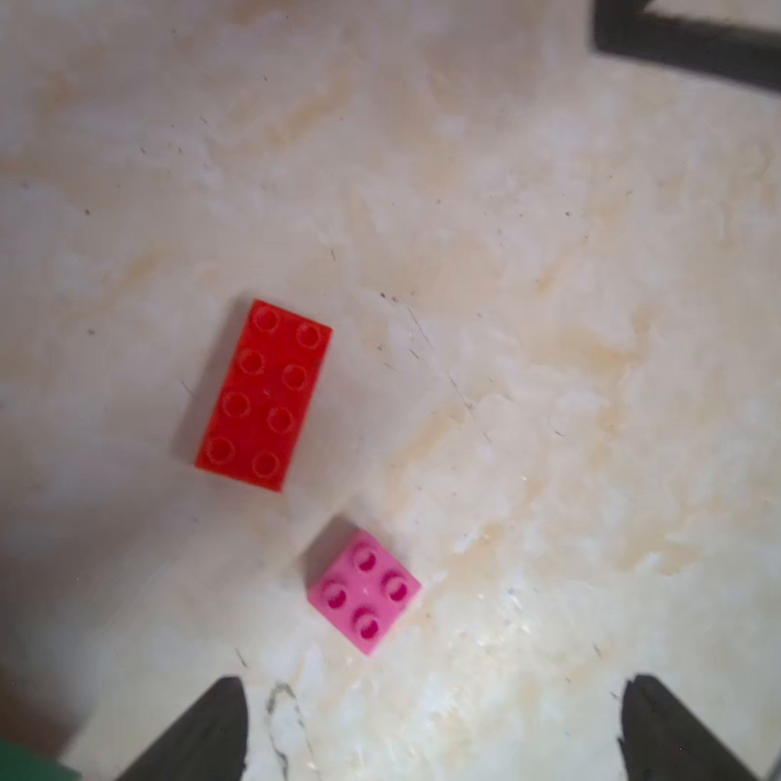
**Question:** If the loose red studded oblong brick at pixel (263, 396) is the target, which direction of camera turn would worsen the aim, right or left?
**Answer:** right

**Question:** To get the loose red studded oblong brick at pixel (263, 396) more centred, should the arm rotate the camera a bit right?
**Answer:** no

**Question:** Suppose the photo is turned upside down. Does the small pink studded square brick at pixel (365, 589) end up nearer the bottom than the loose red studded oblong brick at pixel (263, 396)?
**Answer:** no

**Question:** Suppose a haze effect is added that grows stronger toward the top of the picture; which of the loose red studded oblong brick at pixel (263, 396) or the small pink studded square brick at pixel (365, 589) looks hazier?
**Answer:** the loose red studded oblong brick

